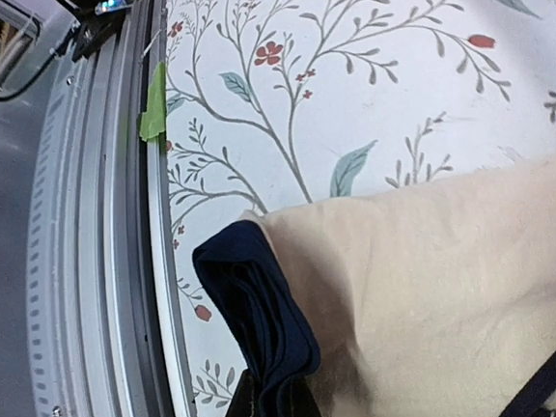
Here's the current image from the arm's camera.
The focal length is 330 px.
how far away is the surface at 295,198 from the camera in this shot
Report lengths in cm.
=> 12.1
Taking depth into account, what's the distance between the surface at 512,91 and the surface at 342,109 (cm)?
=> 6.6
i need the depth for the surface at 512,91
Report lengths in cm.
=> 9.2
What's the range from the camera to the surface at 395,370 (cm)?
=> 8.2
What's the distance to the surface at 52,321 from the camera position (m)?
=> 0.176
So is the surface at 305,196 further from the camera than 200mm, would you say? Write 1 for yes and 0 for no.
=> 0
